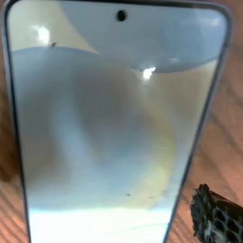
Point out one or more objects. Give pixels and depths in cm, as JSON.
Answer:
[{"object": "phone", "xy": [113, 115], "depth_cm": 8.2}]

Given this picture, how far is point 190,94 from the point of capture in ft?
0.284

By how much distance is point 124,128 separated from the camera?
0.282 ft

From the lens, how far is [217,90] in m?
0.098

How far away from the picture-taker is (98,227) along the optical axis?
109 mm

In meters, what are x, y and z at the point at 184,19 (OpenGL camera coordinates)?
(0.020, 0.033, -0.074)

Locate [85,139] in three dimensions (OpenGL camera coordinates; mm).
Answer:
(-14, -7, -85)

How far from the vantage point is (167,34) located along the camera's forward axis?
74mm

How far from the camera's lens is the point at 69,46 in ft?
0.229

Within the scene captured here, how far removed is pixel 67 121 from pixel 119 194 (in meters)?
0.043

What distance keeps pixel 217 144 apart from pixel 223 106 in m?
0.019

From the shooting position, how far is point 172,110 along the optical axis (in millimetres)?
88

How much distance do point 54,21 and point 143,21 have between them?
28mm

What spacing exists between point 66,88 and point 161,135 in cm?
4.2

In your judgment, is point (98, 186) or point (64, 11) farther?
point (98, 186)

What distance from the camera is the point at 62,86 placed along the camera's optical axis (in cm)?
7.5

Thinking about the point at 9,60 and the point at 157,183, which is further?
the point at 157,183
